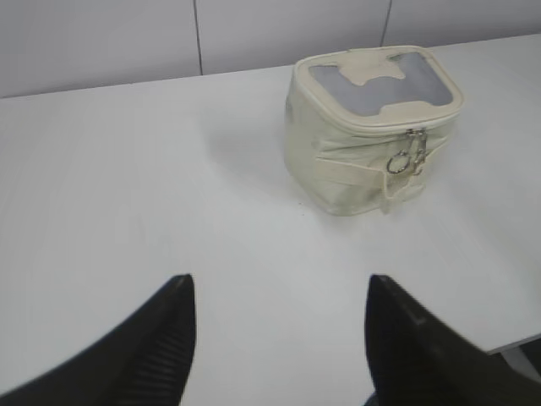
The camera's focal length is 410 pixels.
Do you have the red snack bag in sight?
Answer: no
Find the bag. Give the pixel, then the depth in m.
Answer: column 372, row 127, 0.397 m
